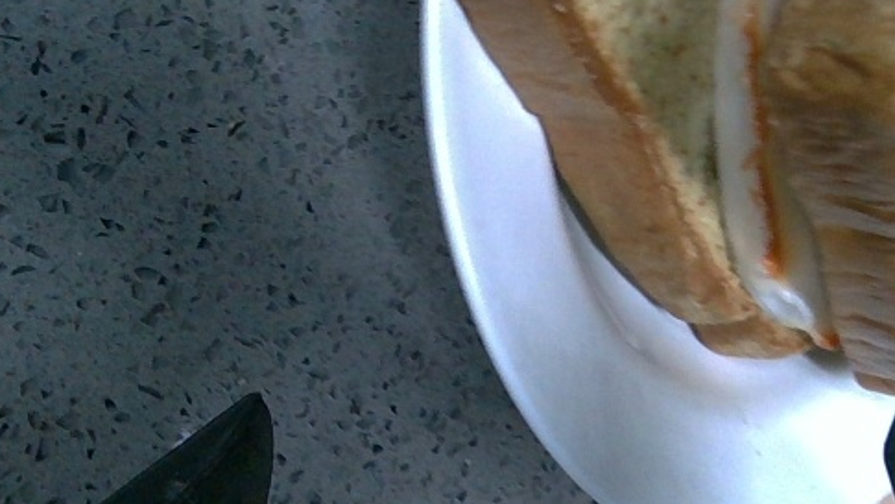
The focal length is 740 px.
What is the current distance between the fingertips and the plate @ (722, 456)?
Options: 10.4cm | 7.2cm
7.2cm
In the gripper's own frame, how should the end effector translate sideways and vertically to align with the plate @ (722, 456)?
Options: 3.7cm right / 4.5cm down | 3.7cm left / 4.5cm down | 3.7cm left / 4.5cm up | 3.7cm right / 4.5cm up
3.7cm right / 4.5cm down
